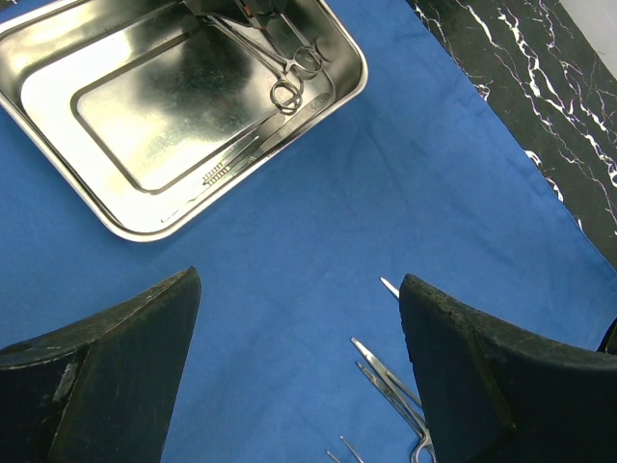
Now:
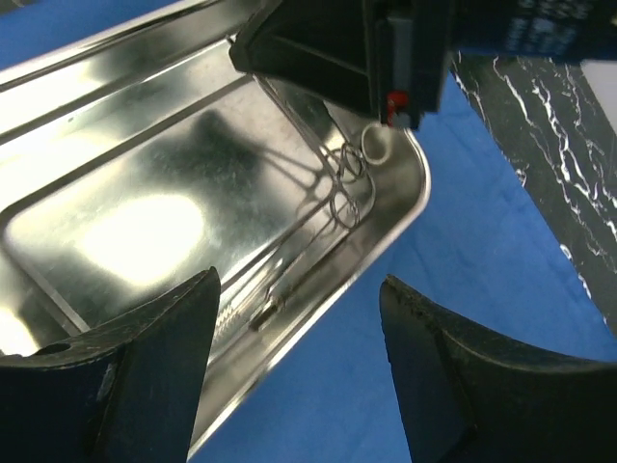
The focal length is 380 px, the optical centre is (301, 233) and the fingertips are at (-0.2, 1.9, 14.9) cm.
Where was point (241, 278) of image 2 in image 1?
[229, 146]
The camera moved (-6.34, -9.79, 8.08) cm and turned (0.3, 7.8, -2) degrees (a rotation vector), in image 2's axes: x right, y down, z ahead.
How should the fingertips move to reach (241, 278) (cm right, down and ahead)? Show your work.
In image 1: (229, 146)
Lens distortion: small
With the camera's turn undone = (229, 146) rotated by (-0.3, -7.8, 2) degrees = (177, 142)
Parallax in y = 142 - 278 = -136 px
Pixels from centre = 142 - 233 = -91 px
Depth = (focal length · move down - pixels from centre · move ahead) / parallax = (380 · (-9.79) - (-91) · 8.08) / (-136) = (-3720.2 - (-735.28)) / (-136) = -2984.92 / (-136) = 21.9 cm
Right of the camera = (x - centre x) · depth / focal length = (241 - 301) · 21.9 / 380 = -3.5 cm
Down from the camera = (y - centre y) · depth / focal length = (278 - 233) · 21.9 / 380 = 2.6 cm
Offset = (right, down, depth) - fingertips = (-3.5, 2.6, 21.9) - (-0.2, 1.9, 14.9) = (-3.3, 0.7, 7.0) cm
Between the fingers? no
